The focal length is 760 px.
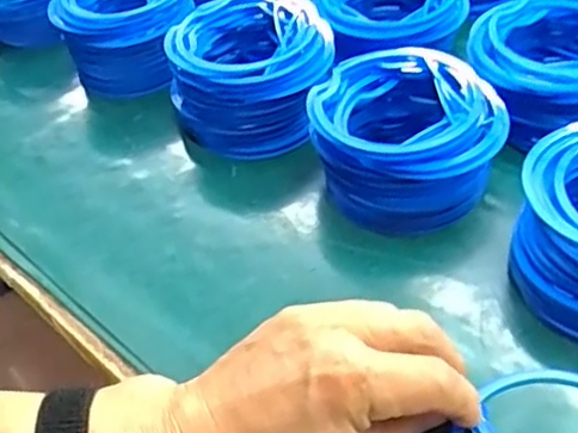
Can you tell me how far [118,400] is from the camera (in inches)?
12.82

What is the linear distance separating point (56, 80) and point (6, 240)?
0.602 feet

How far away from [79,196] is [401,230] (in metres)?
0.210

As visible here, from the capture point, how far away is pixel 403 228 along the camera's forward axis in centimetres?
44.2

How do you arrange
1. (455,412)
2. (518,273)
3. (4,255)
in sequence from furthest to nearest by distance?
(4,255), (518,273), (455,412)

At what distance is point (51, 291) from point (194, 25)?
210 mm

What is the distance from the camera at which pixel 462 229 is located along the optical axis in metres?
0.447

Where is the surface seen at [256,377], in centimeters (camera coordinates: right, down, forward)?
(-1.4, 6.7, 31.3)

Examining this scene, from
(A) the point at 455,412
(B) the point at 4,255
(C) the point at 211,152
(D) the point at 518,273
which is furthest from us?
(C) the point at 211,152

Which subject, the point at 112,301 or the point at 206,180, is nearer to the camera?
the point at 112,301

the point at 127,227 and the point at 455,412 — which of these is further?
the point at 127,227

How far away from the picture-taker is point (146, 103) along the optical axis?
557mm

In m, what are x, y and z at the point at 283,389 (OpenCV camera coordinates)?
(-0.002, 0.069, 0.303)

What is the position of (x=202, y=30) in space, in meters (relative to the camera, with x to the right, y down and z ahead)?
(-0.060, -0.129, 0.525)

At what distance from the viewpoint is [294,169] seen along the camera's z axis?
49.8 cm

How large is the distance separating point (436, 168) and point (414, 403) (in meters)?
0.157

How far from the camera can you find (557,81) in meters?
0.464

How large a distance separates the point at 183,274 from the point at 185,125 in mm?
124

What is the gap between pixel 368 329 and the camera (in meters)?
0.323

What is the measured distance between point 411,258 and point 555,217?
8.6 cm

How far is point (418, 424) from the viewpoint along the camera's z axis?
340mm

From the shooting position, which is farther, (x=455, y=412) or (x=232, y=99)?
(x=232, y=99)

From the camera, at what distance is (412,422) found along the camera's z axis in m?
0.337
